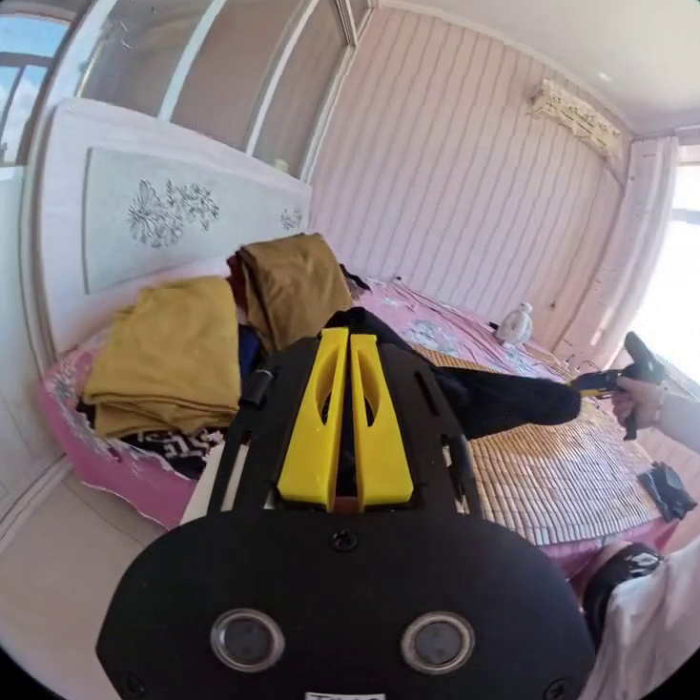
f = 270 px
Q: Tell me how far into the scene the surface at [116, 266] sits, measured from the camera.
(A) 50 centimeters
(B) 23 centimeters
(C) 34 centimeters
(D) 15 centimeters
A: A
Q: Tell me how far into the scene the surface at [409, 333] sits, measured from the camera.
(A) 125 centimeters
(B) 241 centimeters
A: A
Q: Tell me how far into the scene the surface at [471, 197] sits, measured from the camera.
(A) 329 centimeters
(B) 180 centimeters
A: B
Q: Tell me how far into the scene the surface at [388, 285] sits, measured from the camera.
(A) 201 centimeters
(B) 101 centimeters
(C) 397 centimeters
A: A
